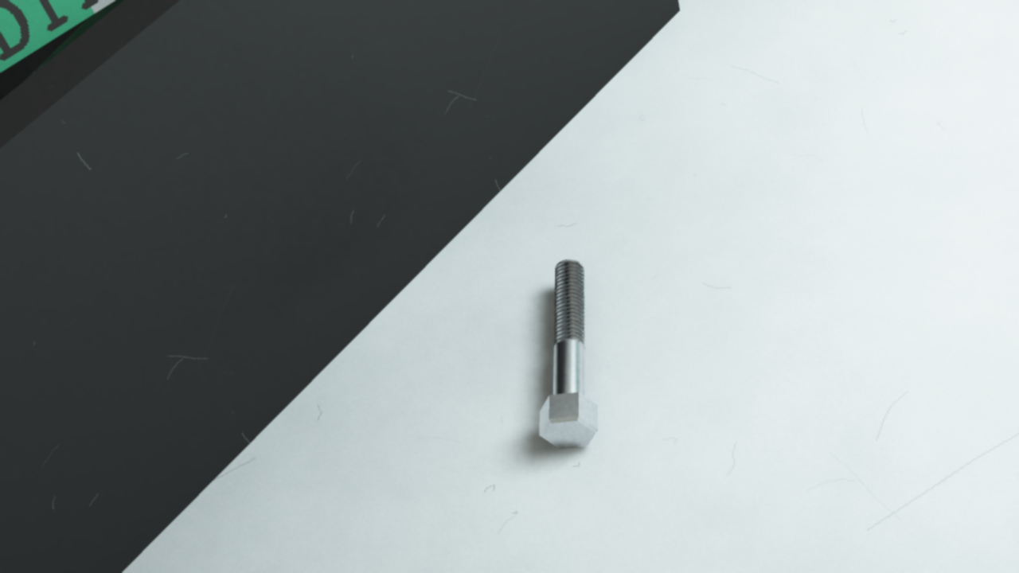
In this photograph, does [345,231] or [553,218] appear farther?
[553,218]

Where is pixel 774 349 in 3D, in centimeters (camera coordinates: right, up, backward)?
(6.6, -1.6, -38.9)

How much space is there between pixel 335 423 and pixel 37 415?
0.272 ft

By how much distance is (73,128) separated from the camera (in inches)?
12.72

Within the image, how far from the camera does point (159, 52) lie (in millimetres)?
332

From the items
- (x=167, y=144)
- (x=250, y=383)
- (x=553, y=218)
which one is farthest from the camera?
(x=553, y=218)

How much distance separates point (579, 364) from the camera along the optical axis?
38.8 centimetres

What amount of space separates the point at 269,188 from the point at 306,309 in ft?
0.133

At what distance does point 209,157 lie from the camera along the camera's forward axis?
355 millimetres

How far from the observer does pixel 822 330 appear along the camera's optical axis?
0.390m

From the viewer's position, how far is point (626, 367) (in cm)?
39.5

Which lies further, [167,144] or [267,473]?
[267,473]

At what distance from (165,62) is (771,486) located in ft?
0.546

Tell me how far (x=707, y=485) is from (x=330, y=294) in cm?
11.0

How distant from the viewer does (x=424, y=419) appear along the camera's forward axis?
1.307 feet

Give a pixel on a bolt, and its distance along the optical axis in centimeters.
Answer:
(568, 399), 37.7 centimeters

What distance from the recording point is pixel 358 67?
38.1cm

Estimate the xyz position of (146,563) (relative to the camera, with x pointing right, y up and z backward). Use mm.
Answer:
(-89, -68, -388)
